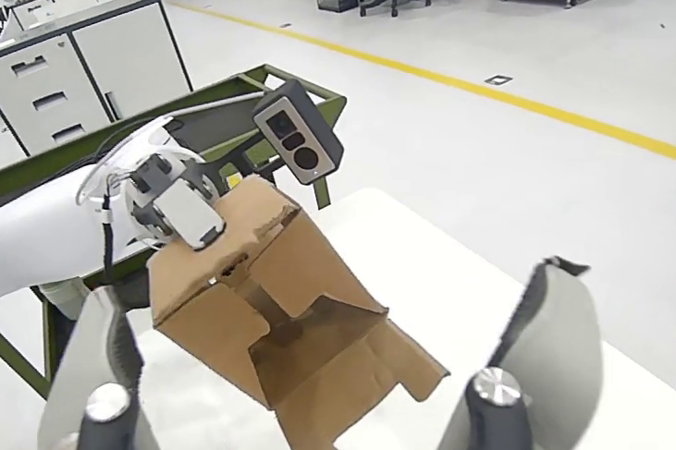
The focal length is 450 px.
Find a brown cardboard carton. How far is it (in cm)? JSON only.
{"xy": [244, 306], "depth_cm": 19.9}
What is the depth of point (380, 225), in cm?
77.9
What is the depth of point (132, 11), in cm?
149.7
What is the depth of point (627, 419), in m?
0.448
